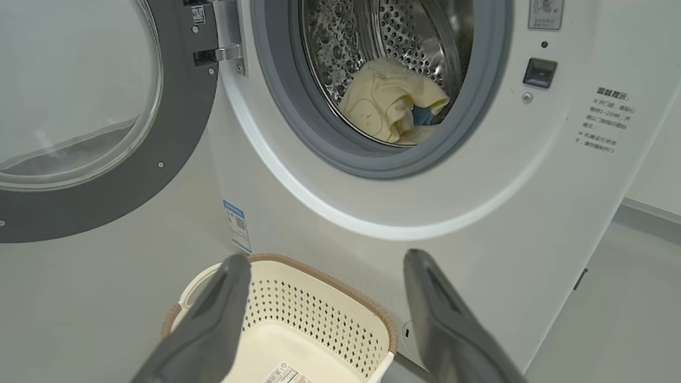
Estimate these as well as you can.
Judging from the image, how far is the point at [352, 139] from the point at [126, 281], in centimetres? 55.8
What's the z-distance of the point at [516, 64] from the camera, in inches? 13.6
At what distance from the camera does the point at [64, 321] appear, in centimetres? 68.0
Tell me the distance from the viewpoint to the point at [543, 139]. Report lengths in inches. 13.8
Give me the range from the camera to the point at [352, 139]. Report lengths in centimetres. 55.8
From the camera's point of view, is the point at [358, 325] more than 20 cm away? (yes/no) Yes
